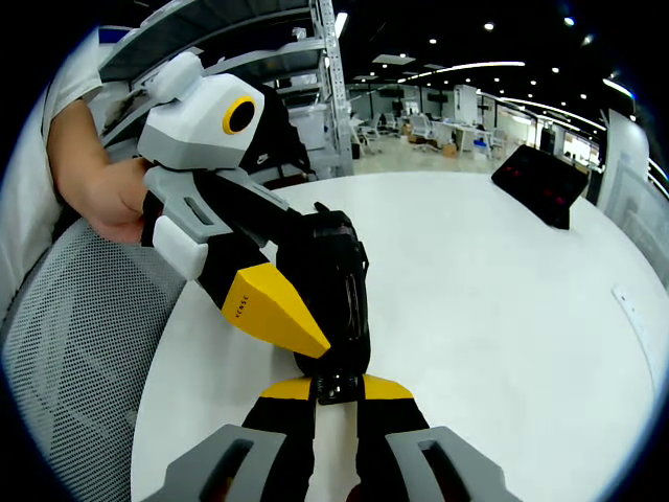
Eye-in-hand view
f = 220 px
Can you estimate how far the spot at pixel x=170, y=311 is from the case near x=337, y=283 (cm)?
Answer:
24.0
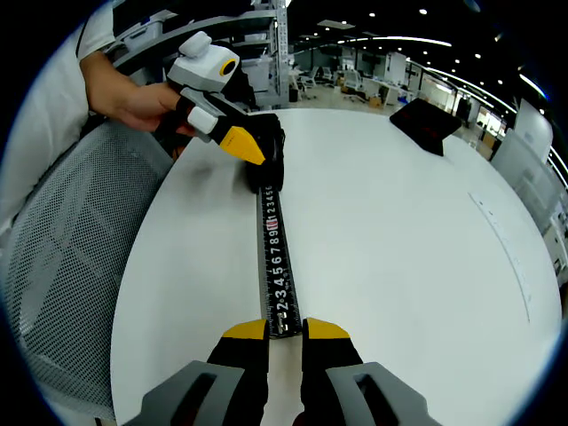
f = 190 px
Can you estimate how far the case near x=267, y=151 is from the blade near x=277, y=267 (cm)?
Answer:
12.9
